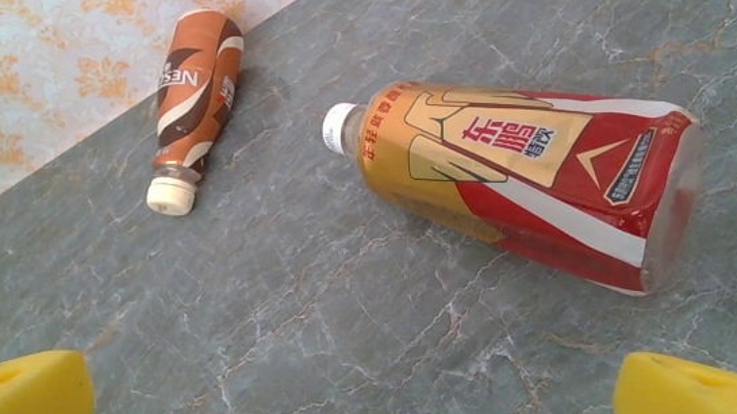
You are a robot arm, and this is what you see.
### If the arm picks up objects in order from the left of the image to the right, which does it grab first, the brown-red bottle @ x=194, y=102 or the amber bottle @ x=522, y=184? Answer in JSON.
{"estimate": "the brown-red bottle"}

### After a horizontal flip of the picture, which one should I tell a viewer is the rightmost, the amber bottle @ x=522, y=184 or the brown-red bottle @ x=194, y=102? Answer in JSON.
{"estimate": "the brown-red bottle"}

